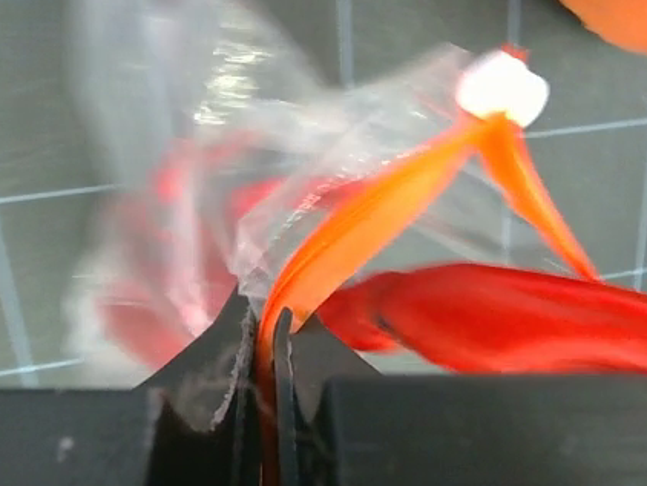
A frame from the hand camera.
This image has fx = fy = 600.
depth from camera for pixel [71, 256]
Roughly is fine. 347 millimetres
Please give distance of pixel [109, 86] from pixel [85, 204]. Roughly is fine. 69 millimetres
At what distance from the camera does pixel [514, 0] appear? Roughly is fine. 359 millimetres
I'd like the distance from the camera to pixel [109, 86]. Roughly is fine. 321 millimetres
